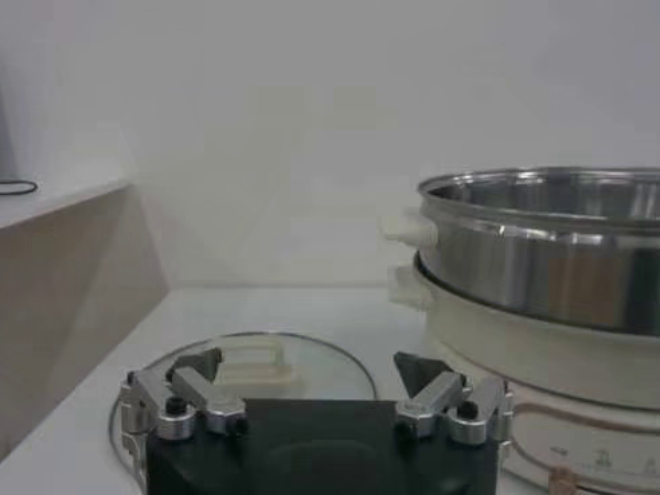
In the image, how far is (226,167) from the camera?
0.751m

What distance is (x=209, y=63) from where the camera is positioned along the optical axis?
2.323ft

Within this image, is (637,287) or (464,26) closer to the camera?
(637,287)

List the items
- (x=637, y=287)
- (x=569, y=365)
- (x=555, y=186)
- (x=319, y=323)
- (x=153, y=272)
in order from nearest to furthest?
(x=637, y=287)
(x=569, y=365)
(x=555, y=186)
(x=319, y=323)
(x=153, y=272)

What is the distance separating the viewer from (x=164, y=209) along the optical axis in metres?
0.775

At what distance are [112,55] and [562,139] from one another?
2.426 feet

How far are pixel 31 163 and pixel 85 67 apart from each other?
0.206m

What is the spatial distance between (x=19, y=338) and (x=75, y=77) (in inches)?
21.06

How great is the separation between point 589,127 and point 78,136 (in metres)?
0.842

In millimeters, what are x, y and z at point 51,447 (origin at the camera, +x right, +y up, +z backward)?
(-275, -197, -411)

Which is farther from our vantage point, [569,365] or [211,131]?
[211,131]

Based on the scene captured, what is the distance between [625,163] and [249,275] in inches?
24.87

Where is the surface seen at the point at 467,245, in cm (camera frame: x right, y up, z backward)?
(10.6, 0.2, -35.4)

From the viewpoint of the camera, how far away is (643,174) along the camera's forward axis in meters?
0.485

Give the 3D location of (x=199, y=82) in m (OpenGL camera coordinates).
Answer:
(-0.217, 0.273, -0.716)

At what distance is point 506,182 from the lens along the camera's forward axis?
529mm

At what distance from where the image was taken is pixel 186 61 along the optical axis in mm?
708

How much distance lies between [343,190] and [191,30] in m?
0.358

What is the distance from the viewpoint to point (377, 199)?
0.757 meters

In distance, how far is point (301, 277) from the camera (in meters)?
0.795

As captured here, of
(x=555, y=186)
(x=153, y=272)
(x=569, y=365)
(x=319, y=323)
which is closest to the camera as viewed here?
(x=569, y=365)

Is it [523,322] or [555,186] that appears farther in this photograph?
[555,186]

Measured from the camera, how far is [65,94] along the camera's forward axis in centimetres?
72.9
